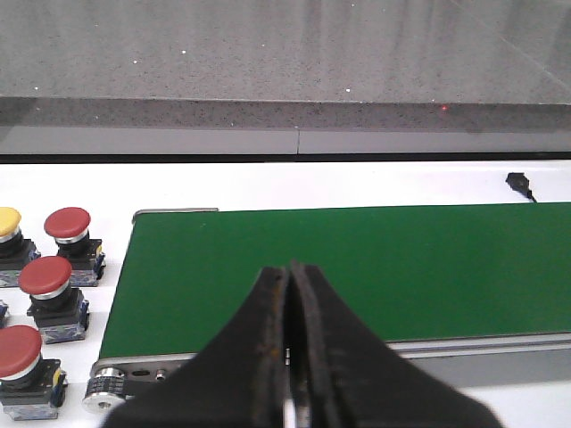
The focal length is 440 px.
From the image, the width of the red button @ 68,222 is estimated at 4 centimeters.
